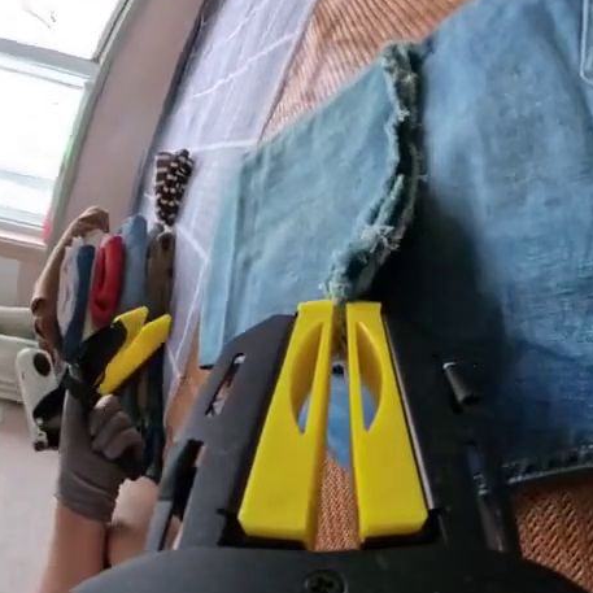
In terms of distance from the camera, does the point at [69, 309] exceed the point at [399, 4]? Yes.
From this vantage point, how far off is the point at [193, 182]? About 76.9 cm.
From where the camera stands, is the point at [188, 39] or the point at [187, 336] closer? The point at [187, 336].
